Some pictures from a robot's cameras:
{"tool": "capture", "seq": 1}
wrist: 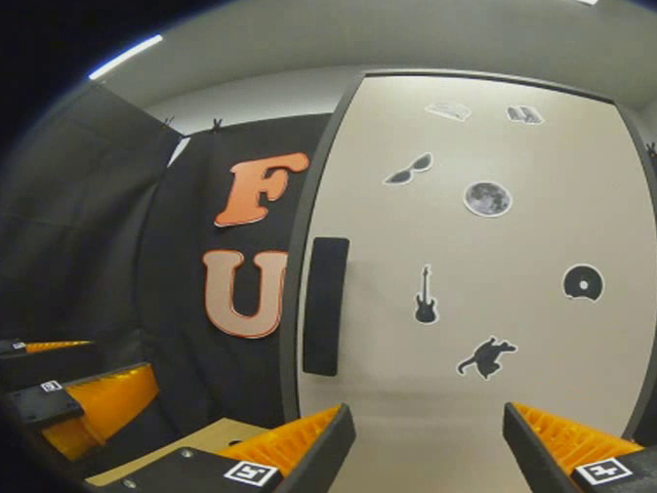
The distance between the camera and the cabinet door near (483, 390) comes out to 21.3 cm.
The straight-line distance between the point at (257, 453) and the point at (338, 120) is 35.8 cm.
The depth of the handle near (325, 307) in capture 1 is 26.4 cm.
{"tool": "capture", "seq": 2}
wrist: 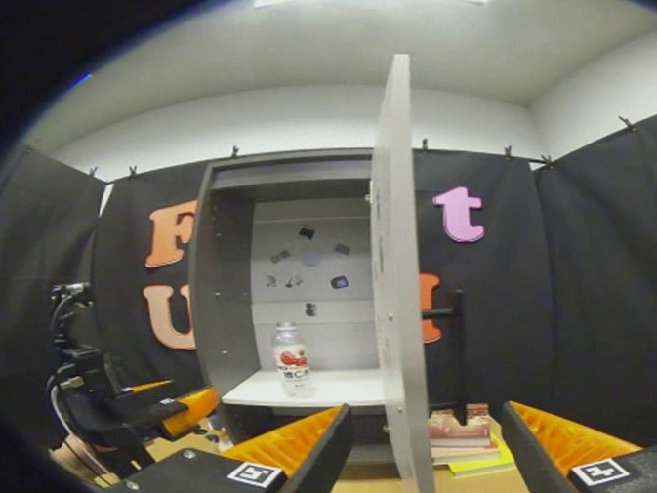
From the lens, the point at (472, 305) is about 93.1 cm away.
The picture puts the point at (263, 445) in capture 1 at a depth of 9.7 cm.
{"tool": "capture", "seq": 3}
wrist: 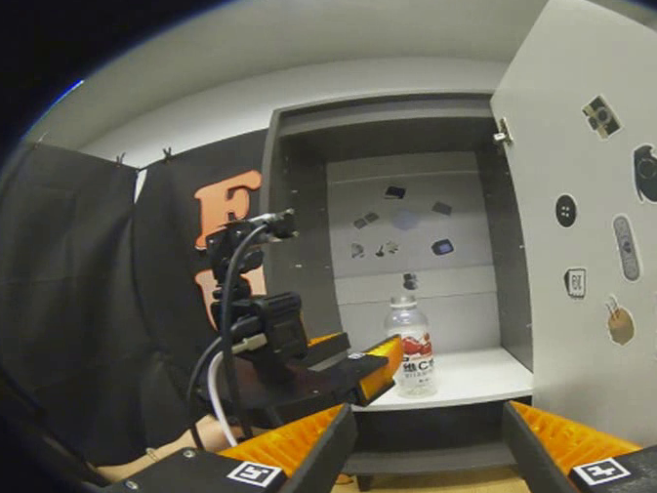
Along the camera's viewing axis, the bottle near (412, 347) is 44.2 cm out.
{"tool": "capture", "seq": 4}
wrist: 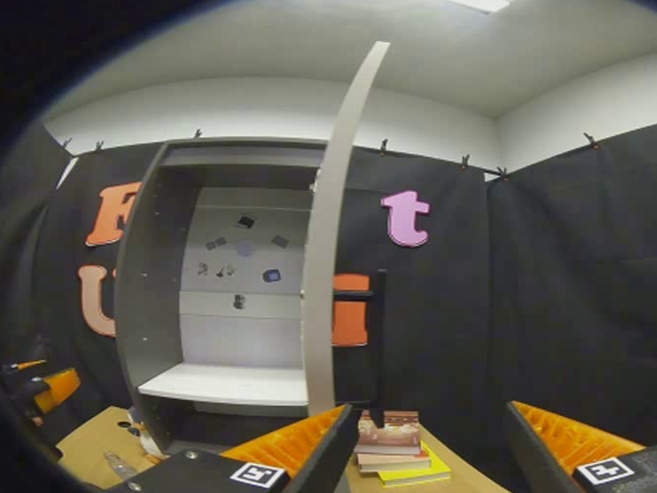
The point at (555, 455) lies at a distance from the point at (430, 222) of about 112.3 cm.
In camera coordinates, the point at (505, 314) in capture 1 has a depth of 22.5 cm.
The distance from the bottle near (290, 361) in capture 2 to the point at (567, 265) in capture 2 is 100.1 cm.
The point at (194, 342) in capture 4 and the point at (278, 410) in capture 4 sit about 33.6 cm from each other.
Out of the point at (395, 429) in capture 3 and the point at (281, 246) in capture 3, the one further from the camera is the point at (395, 429) in capture 3.
